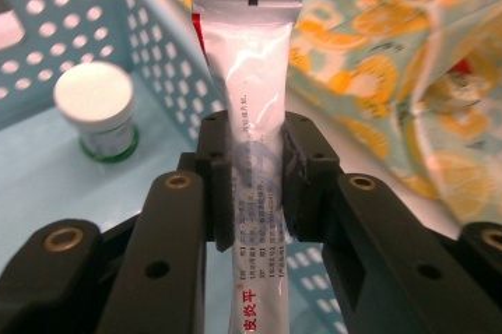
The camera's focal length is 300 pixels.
From which side of the photo should a sideways-moving cover start so that the white-lidded jar stays visible longer than the white tube, left or right?
a: left b: right
Answer: b: right
Would 'it's to the right of the white tube' be a correct hint for locating the white-lidded jar in this photo?
a: yes b: no
Answer: b: no
Making a collage where they overlap and the real depth order is kept, which of the white tube or the white-lidded jar goes behind?
a: the white tube b: the white-lidded jar
Answer: b: the white-lidded jar
